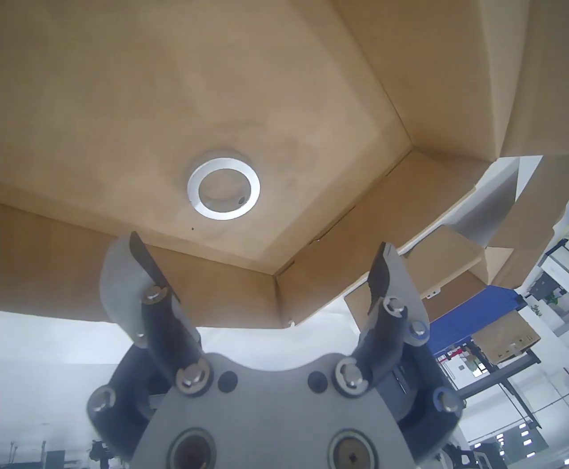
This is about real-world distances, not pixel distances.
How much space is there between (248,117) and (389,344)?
0.14 metres

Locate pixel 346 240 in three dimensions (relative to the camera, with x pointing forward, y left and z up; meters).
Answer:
(0.214, -0.072, -0.006)

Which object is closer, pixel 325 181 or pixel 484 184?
pixel 325 181

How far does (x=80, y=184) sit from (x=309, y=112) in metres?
0.16

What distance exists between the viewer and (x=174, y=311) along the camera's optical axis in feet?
0.25

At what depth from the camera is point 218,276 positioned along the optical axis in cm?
20.9

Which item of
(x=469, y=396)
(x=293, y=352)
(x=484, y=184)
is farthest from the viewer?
(x=469, y=396)

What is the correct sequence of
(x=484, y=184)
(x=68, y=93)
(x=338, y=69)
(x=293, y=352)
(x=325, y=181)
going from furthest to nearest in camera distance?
(x=293, y=352) → (x=484, y=184) → (x=325, y=181) → (x=338, y=69) → (x=68, y=93)

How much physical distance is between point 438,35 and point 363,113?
0.07m

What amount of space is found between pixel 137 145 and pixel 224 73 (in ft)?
0.22

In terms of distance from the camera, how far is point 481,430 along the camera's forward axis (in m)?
3.70

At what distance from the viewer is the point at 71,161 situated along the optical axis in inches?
4.63

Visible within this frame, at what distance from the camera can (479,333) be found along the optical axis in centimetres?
101.1

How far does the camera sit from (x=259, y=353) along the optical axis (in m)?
0.48

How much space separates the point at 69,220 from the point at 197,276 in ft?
0.33

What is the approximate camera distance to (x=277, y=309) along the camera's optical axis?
0.25 meters

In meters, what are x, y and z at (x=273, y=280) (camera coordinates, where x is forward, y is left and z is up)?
(0.264, 0.002, -0.056)

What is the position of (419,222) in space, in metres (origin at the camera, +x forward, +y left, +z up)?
(0.172, -0.119, 0.010)

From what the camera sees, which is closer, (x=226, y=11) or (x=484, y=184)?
(x=226, y=11)

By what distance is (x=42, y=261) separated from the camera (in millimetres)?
122

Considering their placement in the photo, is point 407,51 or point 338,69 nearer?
point 407,51

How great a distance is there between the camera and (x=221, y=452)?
0.05 metres

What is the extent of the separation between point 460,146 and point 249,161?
15.8 centimetres
